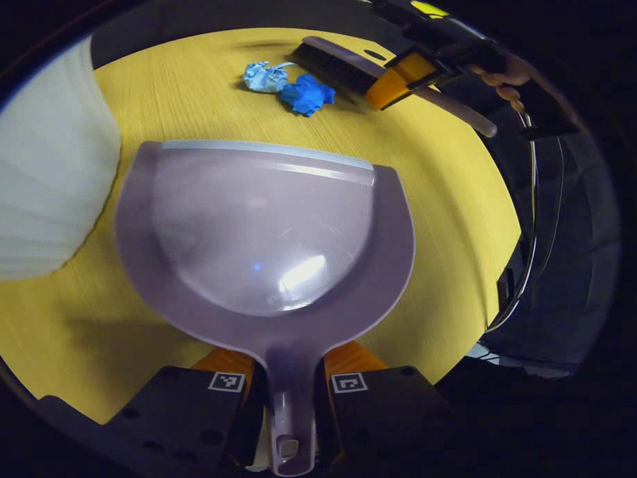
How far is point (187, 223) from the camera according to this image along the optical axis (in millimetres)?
120

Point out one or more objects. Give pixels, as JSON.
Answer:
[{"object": "yellow table", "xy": [455, 222]}]

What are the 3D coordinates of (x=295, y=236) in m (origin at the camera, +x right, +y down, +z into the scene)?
(-0.015, -0.002, 0.143)

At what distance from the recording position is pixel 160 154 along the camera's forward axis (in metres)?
0.111

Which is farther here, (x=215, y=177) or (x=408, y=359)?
(x=408, y=359)

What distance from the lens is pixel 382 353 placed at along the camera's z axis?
0.609 ft

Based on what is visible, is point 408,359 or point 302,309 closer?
point 302,309

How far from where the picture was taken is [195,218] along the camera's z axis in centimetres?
12.2

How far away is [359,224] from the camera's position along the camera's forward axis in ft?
0.519

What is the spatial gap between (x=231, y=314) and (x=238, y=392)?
64mm

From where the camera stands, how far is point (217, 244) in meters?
0.126

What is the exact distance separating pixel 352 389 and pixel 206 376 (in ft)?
0.193

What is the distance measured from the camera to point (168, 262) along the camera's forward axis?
4.34 inches

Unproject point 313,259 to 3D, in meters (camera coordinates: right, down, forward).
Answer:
(-0.003, 0.015, 0.144)

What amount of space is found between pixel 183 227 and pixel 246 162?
6.2 centimetres

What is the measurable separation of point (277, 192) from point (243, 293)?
0.076 m

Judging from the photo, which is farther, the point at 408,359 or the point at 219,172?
the point at 408,359

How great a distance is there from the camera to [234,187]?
13.2 centimetres
